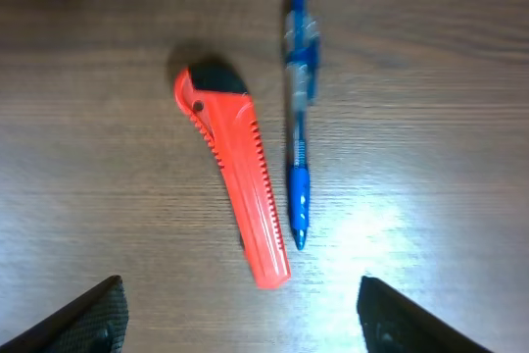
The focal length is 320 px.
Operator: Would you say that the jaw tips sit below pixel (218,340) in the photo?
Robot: No.
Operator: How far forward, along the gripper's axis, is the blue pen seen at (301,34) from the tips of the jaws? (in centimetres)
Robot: About 10.0 cm along the axis.
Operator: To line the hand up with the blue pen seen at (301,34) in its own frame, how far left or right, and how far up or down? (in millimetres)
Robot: Move the gripper 27 mm right and 69 mm up.
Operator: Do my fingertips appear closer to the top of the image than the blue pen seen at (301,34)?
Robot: No.
